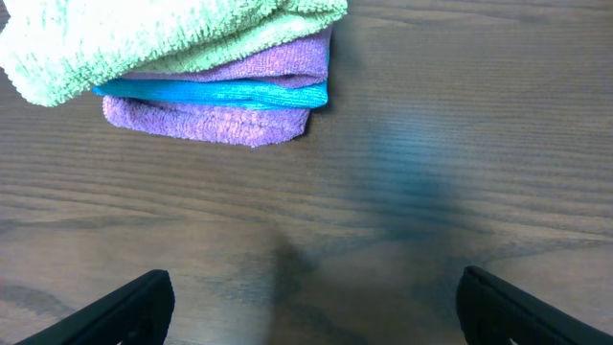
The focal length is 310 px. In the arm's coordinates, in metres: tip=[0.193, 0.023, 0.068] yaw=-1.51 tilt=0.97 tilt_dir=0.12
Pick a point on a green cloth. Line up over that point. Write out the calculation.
Green cloth: pixel (75, 42)
Going straight down, the gripper lands at: (318, 309)
Offset right in the image ≈ -0.104 m
Offset up in the image ≈ 0.100 m
Image right, in the arm's axes = (cos(yaw), sin(yaw)) = (cos(-1.51), sin(-1.51)) = (0.061, -0.998)
Image up, in the arm's axes = (-sin(yaw), cos(yaw)) = (0.998, 0.061)
Move = offset right × image right + offset up × image up = -0.104 × (0.061, -0.998) + 0.100 × (0.998, 0.061) = (0.093, 0.110) m
Target = tip + move = (0.193, 0.023) + (0.093, 0.110) = (0.286, 0.133) m
Length of the move = √(0.093² + 0.110²) = 0.144 m
Lined up before moving (within 0.02 m)? 0.144 ≥ 0.02, so no
